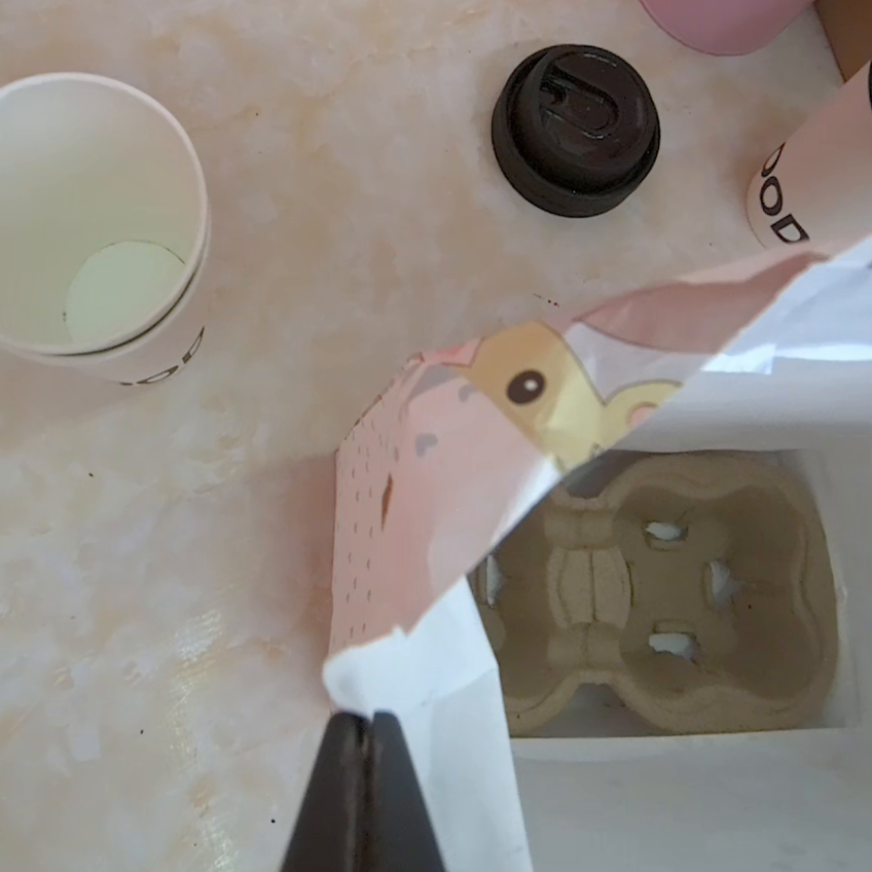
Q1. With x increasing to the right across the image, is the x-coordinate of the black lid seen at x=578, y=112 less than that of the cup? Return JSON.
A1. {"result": "no"}

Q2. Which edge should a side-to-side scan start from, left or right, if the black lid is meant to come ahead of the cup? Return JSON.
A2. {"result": "right"}

